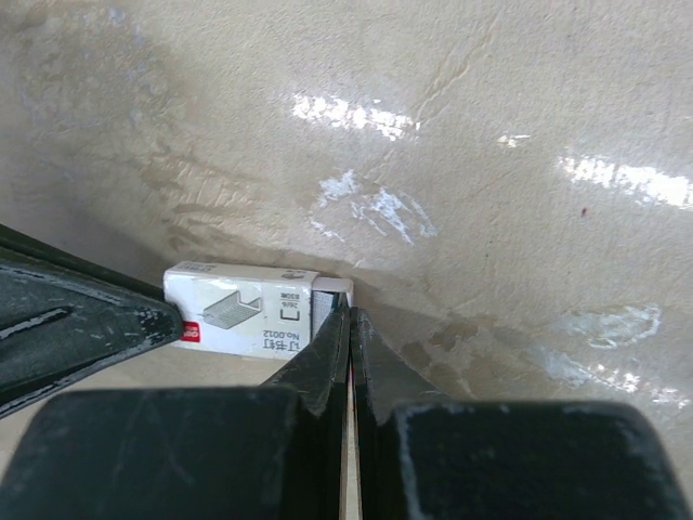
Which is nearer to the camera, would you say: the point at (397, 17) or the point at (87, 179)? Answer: The point at (397, 17)
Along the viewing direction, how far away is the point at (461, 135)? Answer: 5.4 inches
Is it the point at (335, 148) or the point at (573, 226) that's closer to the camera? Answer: The point at (573, 226)
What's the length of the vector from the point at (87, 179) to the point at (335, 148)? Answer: 4.8 inches
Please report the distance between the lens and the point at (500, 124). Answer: 5.3 inches
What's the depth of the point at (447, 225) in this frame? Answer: 5.7 inches
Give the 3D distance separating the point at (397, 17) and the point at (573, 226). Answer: 3.5 inches
